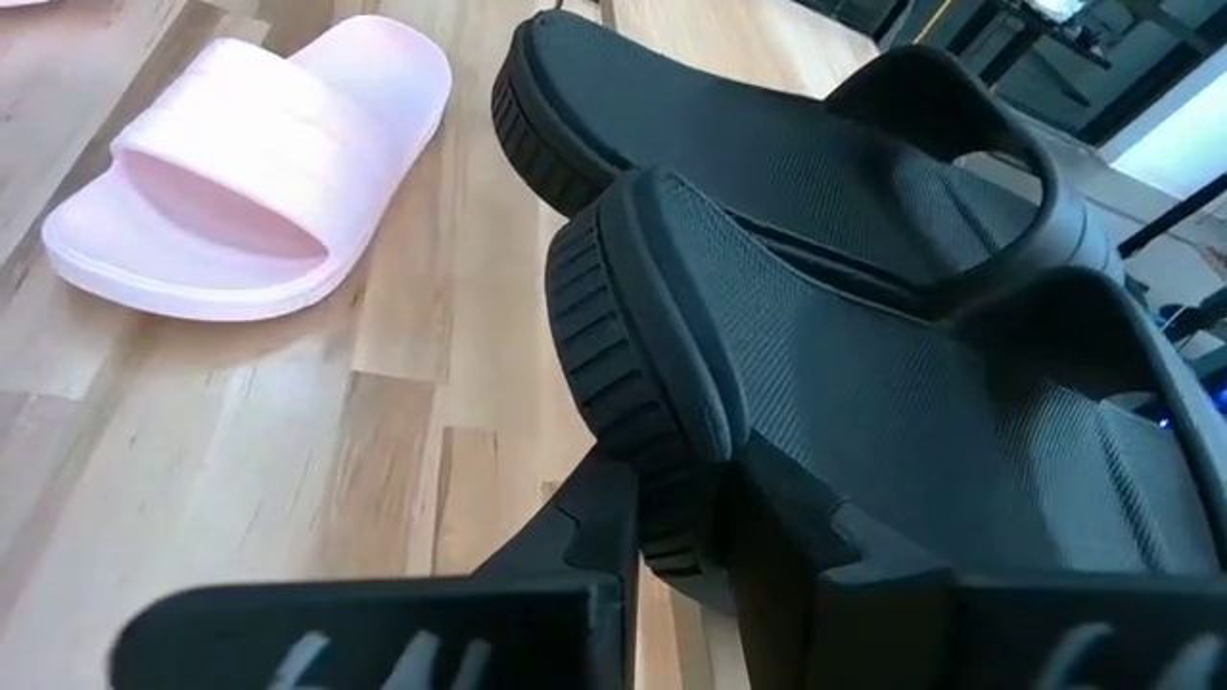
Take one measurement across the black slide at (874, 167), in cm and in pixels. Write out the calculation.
True size ≈ 17.3 cm
Opposite edges: (505, 63), (1099, 231)
Size in the image = √((1099 - 505)² + (231 - 63)²) = 617 px
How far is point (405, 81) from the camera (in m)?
0.371
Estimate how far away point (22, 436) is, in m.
0.217
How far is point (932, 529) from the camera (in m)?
0.132
